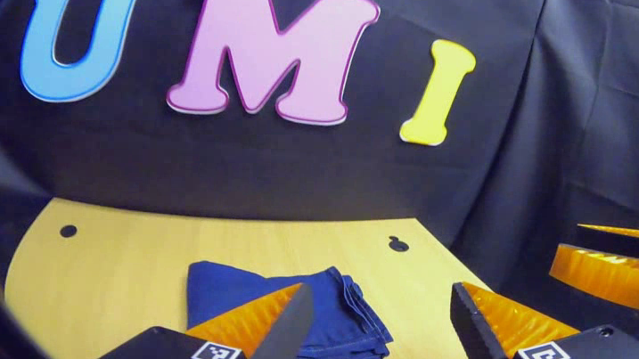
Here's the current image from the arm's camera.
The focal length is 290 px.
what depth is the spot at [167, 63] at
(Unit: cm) about 41.0 centimetres
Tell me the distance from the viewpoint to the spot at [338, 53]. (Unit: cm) about 44.6 centimetres
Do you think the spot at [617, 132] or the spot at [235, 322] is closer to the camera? the spot at [235, 322]
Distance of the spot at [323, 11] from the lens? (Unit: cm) about 39.8 centimetres
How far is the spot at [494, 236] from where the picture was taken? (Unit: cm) about 72.5 centimetres
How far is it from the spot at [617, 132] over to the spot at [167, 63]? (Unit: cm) about 100.7 centimetres
